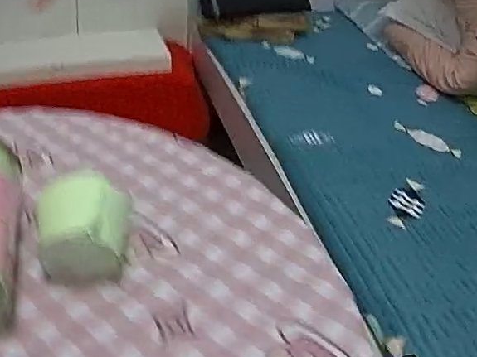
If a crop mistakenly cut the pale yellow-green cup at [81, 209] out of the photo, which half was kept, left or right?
right
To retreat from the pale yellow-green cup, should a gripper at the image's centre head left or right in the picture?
right
